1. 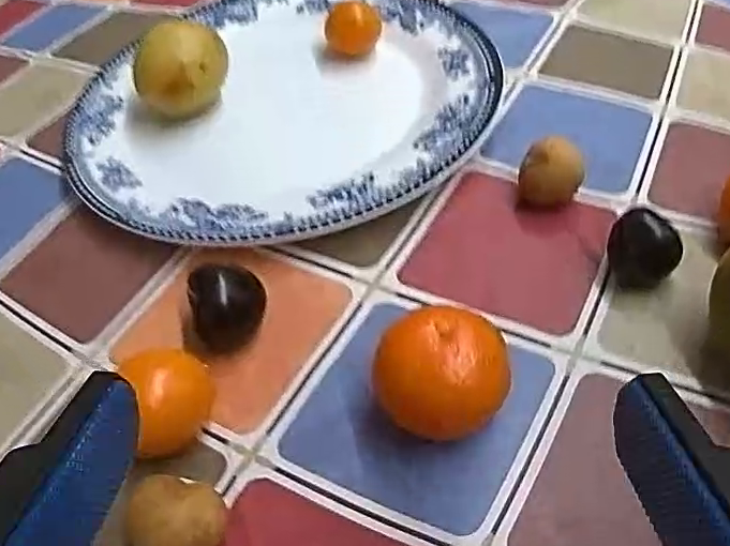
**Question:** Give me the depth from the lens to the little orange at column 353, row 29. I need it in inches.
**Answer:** ~13.1 inches

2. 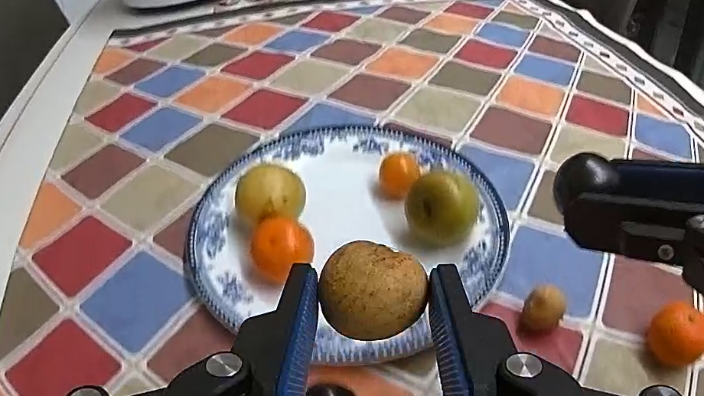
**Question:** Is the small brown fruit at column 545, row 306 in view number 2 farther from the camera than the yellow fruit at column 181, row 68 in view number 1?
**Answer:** No

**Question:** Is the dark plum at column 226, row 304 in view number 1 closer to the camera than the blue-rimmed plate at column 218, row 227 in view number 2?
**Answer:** Yes

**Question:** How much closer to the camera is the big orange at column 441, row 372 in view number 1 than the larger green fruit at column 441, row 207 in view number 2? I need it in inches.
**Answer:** 4.5 inches

